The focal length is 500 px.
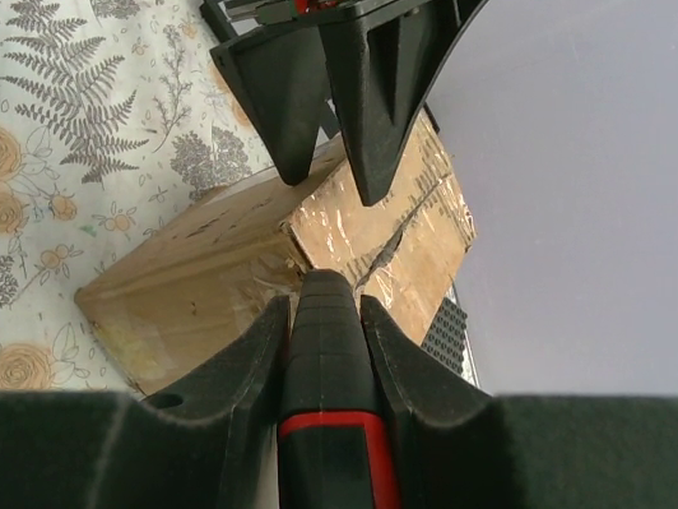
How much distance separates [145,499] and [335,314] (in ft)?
0.269

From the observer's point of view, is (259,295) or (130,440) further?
(259,295)

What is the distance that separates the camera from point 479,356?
79.8 cm

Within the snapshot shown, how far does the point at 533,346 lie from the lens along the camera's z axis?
29.30 inches

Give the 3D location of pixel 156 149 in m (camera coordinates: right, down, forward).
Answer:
(-0.155, -0.089, 0.419)

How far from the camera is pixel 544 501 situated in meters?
0.031

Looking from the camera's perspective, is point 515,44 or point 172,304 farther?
point 515,44

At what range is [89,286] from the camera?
0.343 m

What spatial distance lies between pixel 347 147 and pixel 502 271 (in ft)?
1.986

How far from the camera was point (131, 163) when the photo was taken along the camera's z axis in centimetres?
39.9

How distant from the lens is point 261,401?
0.084m

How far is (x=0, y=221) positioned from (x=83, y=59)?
5.78 inches

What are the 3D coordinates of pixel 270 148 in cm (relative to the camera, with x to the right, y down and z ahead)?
(-3.5, -5.5, 25.8)

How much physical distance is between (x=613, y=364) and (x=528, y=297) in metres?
0.139

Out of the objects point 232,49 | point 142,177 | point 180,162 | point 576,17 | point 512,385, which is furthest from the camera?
point 512,385

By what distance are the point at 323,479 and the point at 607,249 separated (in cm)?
69.9

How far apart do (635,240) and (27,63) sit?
686mm

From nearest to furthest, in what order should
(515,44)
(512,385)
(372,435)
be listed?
(372,435)
(515,44)
(512,385)

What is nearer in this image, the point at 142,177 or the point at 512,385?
the point at 142,177

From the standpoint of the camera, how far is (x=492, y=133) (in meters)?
0.742

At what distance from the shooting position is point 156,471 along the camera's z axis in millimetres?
46

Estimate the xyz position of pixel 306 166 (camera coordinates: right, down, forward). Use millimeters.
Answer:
(-18, -48, 272)

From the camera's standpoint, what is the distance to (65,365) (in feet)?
1.100
